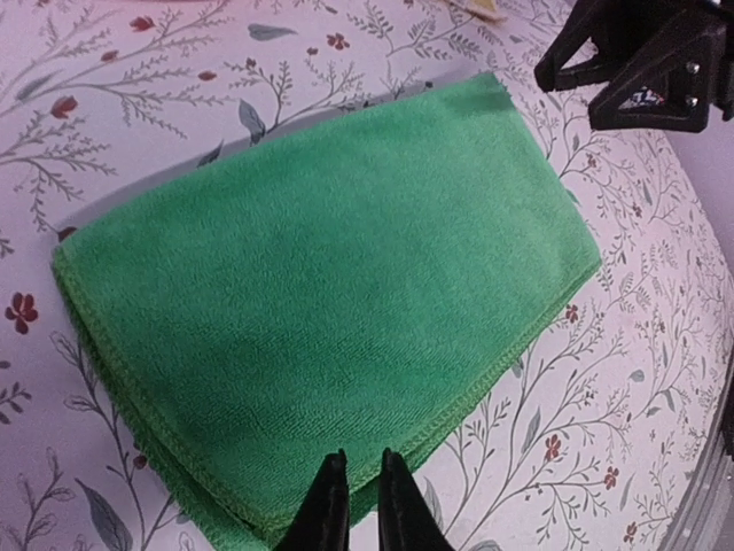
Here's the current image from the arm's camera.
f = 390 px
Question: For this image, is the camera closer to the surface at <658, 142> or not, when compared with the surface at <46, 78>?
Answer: No.

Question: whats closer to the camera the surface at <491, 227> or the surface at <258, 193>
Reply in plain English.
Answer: The surface at <258, 193> is closest.

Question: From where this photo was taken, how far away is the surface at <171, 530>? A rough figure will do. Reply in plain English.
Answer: Depth: 12 centimetres.

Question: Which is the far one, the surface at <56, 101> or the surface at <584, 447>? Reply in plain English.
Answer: My answer is the surface at <584, 447>.

